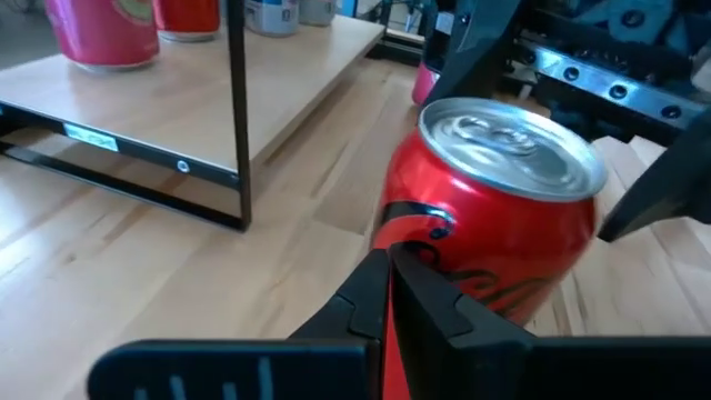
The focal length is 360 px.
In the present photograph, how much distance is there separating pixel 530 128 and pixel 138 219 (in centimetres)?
21.8

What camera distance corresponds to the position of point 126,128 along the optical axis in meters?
0.21

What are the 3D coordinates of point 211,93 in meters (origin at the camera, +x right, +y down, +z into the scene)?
(-0.109, -0.081, 0.266)

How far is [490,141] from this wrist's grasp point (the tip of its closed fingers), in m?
0.05

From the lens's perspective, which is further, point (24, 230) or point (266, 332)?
point (24, 230)

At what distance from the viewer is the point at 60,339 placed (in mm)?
156

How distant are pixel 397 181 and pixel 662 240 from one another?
0.975 ft

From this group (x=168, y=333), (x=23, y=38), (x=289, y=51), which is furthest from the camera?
(x=23, y=38)

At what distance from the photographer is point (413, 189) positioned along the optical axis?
112mm

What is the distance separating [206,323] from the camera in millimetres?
172

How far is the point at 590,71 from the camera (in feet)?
0.49

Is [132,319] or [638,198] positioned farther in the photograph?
[132,319]

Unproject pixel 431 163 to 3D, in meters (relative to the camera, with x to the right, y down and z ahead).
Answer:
(0.022, -0.012, 0.110)

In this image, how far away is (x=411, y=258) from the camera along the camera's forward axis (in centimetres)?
9.7

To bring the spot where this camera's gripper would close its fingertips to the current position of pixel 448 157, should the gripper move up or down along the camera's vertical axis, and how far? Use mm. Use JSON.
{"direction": "up", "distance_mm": 33}

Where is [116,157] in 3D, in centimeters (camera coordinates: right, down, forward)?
(-17.5, -3.3, 25.9)

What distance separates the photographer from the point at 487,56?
0.14 m

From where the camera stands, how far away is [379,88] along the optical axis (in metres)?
0.45

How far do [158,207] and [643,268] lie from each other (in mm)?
341

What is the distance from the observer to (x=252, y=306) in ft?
0.60

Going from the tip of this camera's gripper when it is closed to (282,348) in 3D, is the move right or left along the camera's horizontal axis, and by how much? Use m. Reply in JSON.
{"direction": "left", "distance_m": 0.017}

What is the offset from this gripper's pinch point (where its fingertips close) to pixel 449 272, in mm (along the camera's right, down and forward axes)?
(18, 2, 0)

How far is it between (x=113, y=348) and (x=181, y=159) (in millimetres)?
100

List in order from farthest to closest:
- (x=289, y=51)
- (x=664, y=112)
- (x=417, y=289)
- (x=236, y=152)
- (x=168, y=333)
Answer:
(x=289, y=51), (x=236, y=152), (x=168, y=333), (x=664, y=112), (x=417, y=289)

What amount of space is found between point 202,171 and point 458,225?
155mm

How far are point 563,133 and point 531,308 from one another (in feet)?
0.20
